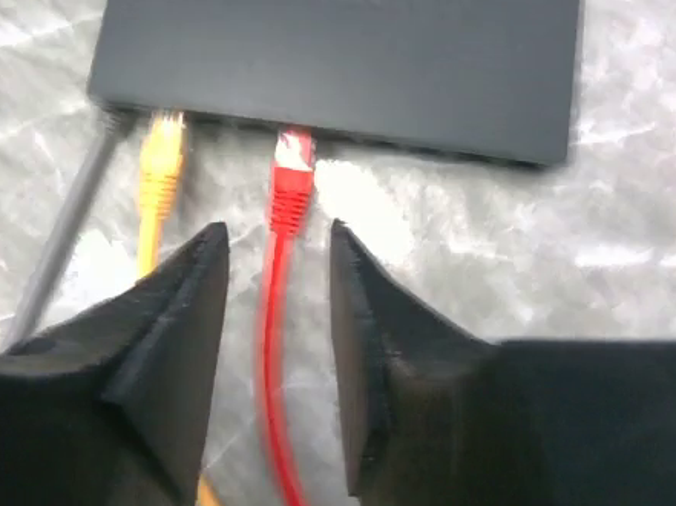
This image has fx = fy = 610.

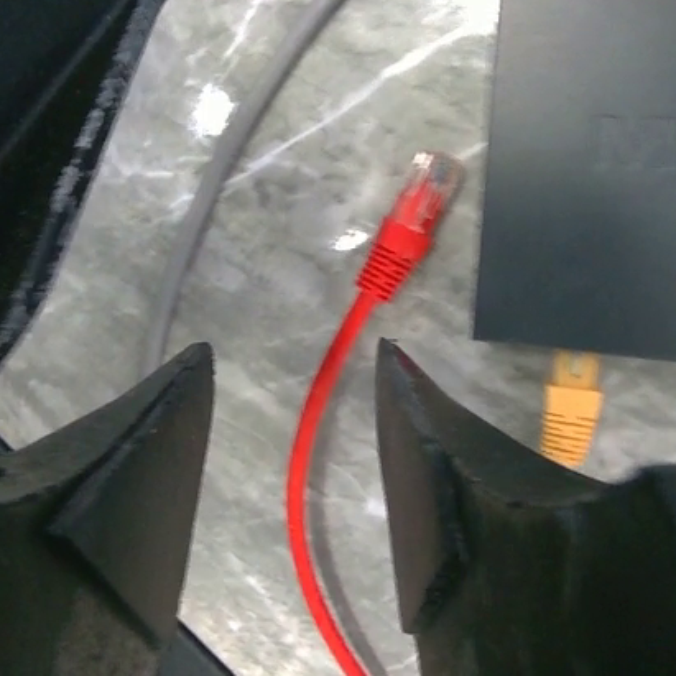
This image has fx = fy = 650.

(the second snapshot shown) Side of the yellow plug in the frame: right.
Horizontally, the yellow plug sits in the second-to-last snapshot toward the left.
